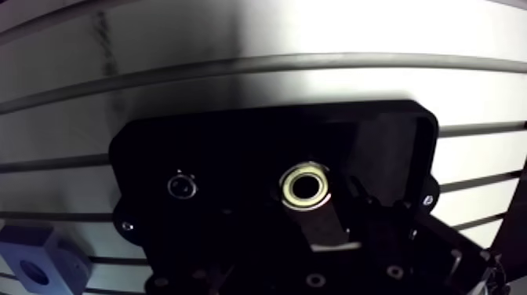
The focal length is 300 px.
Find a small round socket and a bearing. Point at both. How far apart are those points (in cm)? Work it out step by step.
Small round socket: pixel (181, 186), depth ~ 18.1 cm
Bearing: pixel (307, 184), depth ~ 17.8 cm
Offset in the image plane ~ 7.7 cm
Depth offset = 18.1 - 17.8 = 0.3 cm
Total distance = sqrt(offset in the image plane**2 + depth offset**2) = sqrt(7.7**2 + 0.3**2) = 7.7 cm
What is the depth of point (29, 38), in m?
0.146
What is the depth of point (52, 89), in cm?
16.2
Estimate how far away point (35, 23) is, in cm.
14.4
